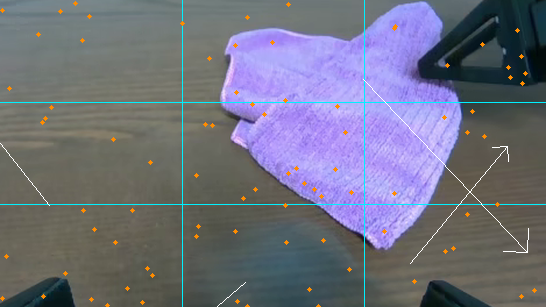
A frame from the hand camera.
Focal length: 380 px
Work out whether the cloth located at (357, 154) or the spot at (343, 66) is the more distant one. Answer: Probably the spot at (343, 66).
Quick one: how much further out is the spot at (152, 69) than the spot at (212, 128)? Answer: Something like 5.2 centimetres.
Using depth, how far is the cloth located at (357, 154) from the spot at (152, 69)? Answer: Roughly 21.1 centimetres.
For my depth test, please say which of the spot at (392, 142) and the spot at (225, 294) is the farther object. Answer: I'd go with the spot at (392, 142).
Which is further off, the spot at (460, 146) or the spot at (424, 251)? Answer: My answer is the spot at (460, 146).
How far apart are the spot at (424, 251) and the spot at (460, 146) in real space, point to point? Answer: Roughly 11.0 centimetres in a straight line.
